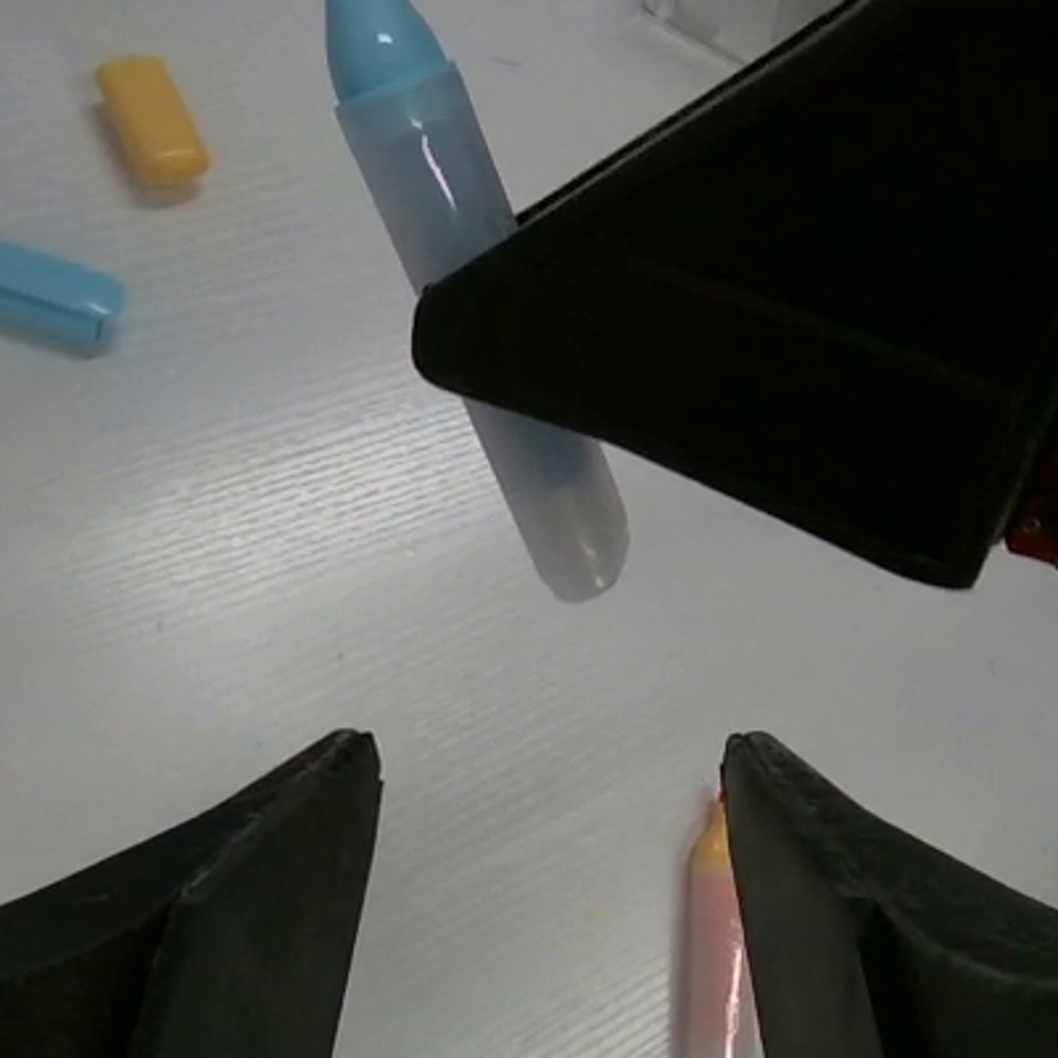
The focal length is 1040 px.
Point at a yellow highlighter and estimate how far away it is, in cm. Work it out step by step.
Location: (149, 120)
Edges: (122, 58), (179, 183)
Size in the image = sqrt((179 - 122)^2 + (183 - 58)^2) = 137 px
Real size ≈ 4.4 cm
Distance from the camera = focal length * real size / size in the image = 1040 * 4.4 / 137 = 33.4 cm
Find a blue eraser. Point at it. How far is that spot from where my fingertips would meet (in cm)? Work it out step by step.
Where the fingertips would meet: pixel (542, 750), depth ≈ 14.9 cm
Blue eraser: pixel (43, 294), depth ≈ 30.3 cm
Forward = object depth - fingertip depth = 30.3 - 14.9 = 15.4 cm
Right of the fingertips ≈ -15.4 cm
Down from the fingertips ≈ -11.8 cm
Distance = sqrt(forward^2 + right^2 + down^2) = sqrt(15.4^2 + (-15.4)^2 + (-11.8)^2) = 24.8 cm
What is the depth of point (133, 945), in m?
0.076
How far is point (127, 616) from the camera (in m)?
0.307
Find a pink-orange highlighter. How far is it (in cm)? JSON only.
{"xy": [718, 1017], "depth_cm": 34.7}
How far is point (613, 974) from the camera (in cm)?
34.3
